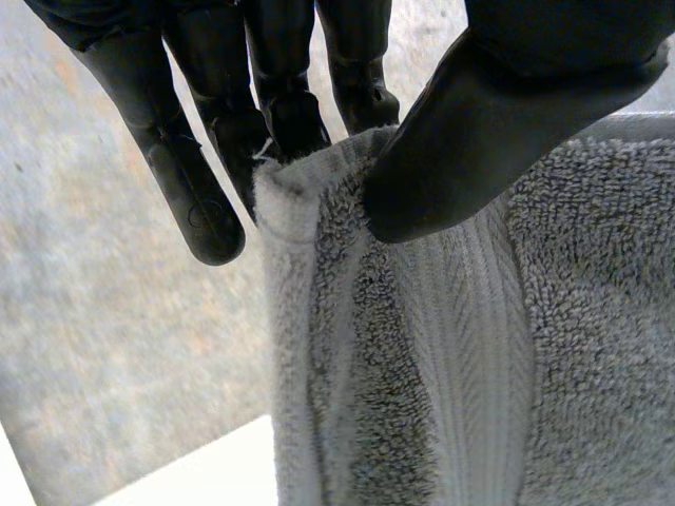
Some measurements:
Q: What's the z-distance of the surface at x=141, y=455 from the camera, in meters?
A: 0.582
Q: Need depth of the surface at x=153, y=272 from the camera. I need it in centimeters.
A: 60.5
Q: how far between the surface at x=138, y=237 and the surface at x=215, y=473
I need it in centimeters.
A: 34.2
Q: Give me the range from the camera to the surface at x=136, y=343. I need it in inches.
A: 23.4
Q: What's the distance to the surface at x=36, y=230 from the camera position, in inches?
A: 21.6
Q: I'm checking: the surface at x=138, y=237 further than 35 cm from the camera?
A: yes
